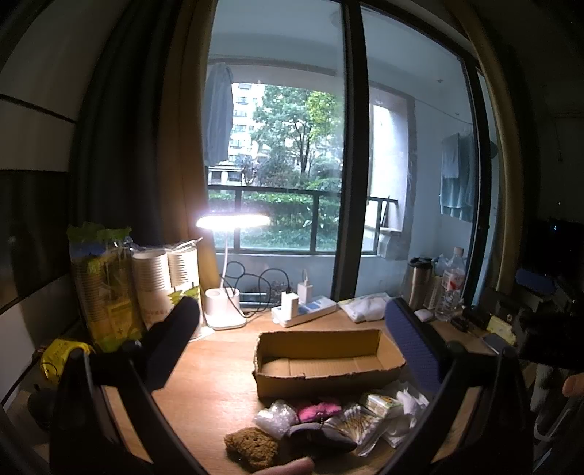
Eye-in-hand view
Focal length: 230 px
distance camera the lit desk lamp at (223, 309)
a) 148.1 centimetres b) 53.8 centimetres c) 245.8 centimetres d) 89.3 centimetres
b
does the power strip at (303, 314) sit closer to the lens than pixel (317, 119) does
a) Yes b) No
a
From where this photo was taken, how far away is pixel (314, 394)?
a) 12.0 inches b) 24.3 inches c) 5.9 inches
a
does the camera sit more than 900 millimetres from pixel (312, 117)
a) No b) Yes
a
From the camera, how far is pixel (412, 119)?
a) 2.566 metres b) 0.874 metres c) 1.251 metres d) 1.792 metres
b
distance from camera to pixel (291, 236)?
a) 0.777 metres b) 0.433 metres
a
